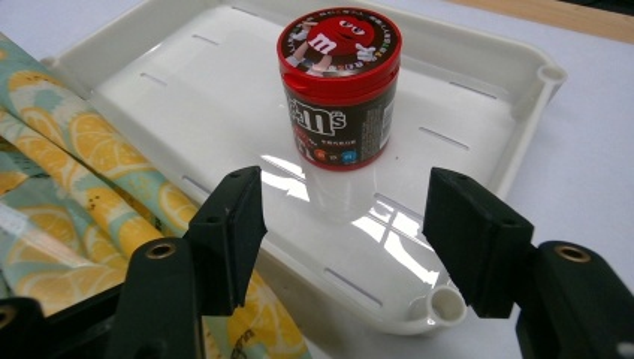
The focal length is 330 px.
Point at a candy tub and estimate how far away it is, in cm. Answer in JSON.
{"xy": [340, 84], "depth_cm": 15.2}
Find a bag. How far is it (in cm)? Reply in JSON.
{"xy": [81, 166], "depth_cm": 14.8}
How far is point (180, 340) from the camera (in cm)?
4.7
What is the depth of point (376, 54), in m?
0.156
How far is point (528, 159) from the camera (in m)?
0.208
